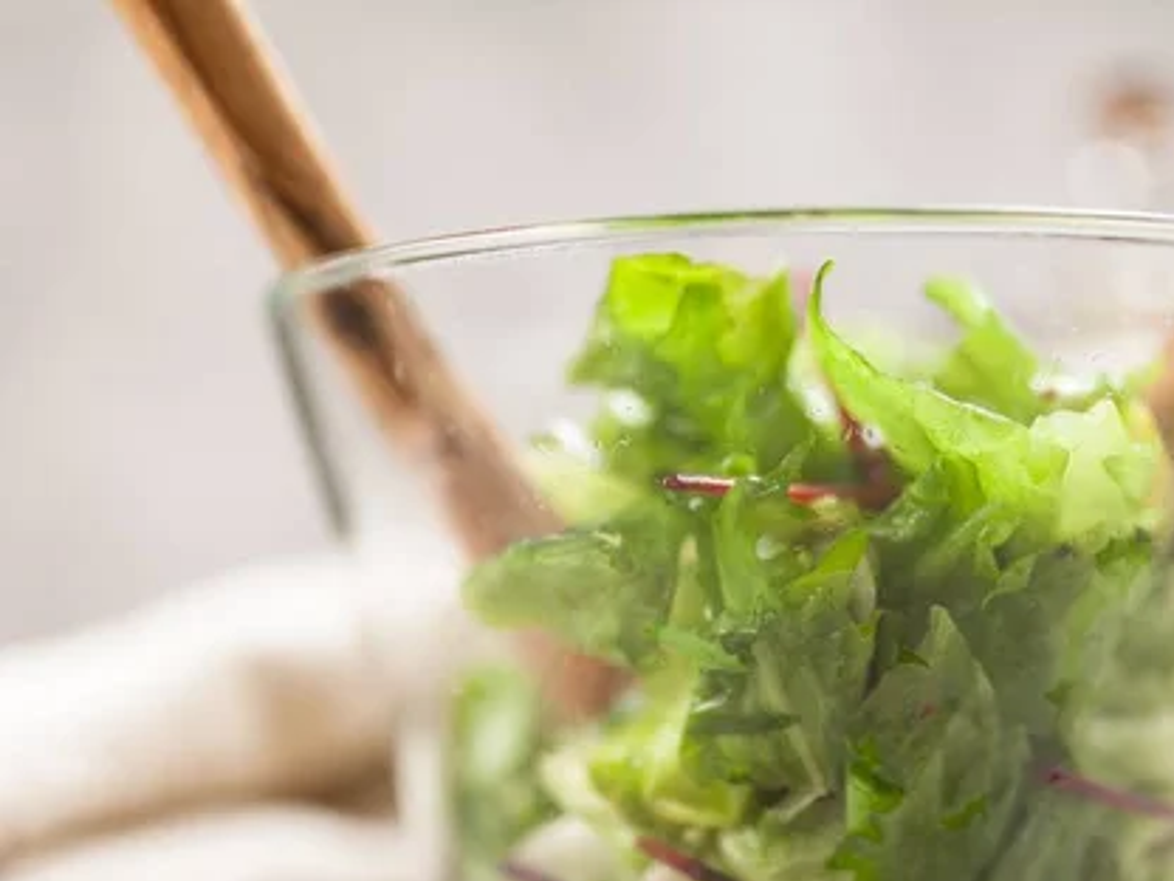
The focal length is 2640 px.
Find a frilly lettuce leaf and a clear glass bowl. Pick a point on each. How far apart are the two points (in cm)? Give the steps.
Frilly lettuce leaf: pixel (1008, 453), depth ≈ 43.3 cm
Clear glass bowl: pixel (850, 628), depth ≈ 43.6 cm
Difference across the image ≈ 3.9 cm
Depth difference = 43.6 - 43.3 = 0.3 cm
Distance = √(difference across the image² + depth difference²) = √(3.9² + 0.3²) = 3.9 cm
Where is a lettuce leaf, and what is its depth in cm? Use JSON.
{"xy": [929, 789], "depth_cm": 44.3}
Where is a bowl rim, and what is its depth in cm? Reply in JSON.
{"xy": [848, 224], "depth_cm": 44.8}
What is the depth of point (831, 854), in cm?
44.6
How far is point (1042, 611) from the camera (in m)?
0.443
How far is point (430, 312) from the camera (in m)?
0.492
